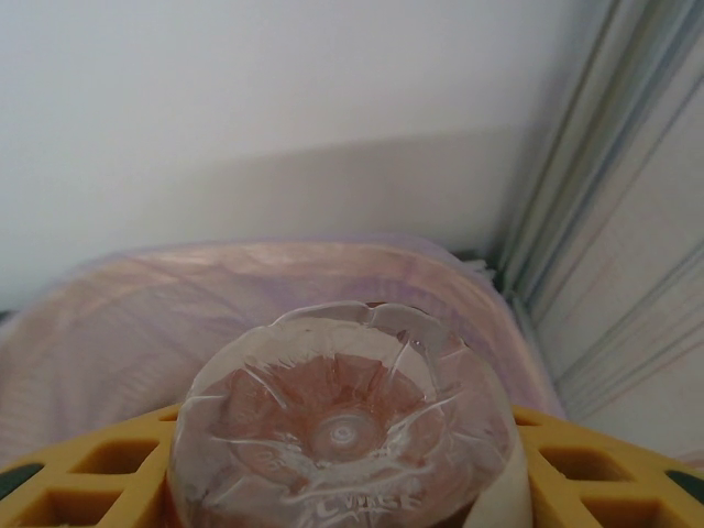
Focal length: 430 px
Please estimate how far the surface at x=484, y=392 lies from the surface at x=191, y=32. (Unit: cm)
They're about 35.6 cm apart.
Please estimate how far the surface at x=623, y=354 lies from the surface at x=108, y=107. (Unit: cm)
They're about 49.3 cm apart.
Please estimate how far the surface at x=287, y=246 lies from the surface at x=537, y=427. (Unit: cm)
They're about 15.3 cm apart.
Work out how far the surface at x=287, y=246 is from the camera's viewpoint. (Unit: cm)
Close to 21.1 cm.
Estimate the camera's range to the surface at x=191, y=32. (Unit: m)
It's 0.329 m away.
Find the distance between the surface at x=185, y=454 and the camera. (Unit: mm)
About 66 mm.
